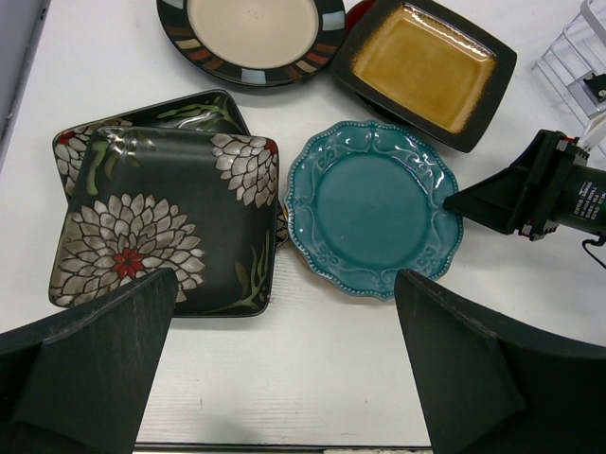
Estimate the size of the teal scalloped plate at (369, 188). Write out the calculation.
Actual size ≈ 19.6 cm
Edge pixels: (362, 123), (384, 299)
Apparent size = √((384 − 362)² + (299 − 123)²) = 177 px
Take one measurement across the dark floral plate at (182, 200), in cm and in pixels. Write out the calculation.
Actual size ≈ 19.3 cm
Edge pixels: (67, 214), (275, 230)
Apparent size = √((275 − 67)² + (230 − 214)²) = 209 px
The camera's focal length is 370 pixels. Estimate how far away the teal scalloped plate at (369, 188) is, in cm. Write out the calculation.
Distance from the camera = focal length × actual size ÷ apparent size = 370 × 19.6 ÷ 177 = 41.0 cm
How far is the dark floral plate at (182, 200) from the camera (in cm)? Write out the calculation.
Distance from the camera = focal length × actual size ÷ apparent size = 370 × 19.3 ÷ 209 = 34.2 cm
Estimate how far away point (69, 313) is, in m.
0.094
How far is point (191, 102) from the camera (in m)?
0.400
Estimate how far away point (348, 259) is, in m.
0.389
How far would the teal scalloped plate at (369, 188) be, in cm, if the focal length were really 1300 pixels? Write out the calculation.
Distance from the camera = focal length × actual size ÷ apparent size = 1300 × 19.6 ÷ 177 = 144.0 cm
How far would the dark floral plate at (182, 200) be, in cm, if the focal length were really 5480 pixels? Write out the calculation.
Distance from the camera = focal length × actual size ÷ apparent size = 5480 × 19.3 ÷ 209 = 506.0 cm
